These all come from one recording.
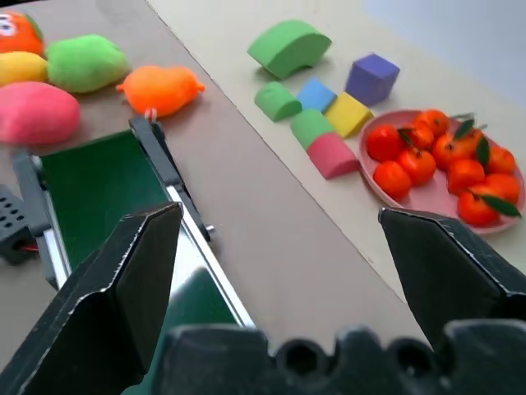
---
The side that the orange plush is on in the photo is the left.
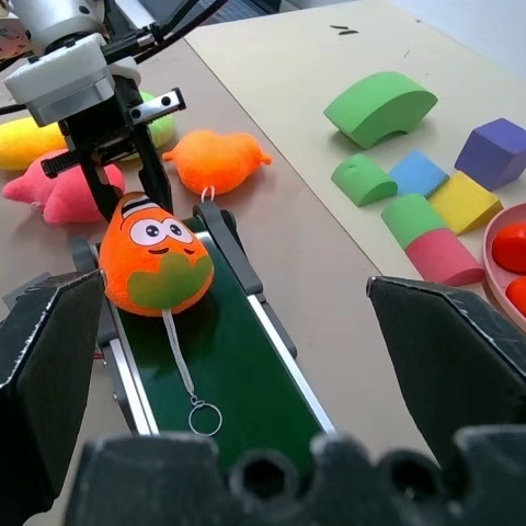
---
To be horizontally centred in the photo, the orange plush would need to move right.
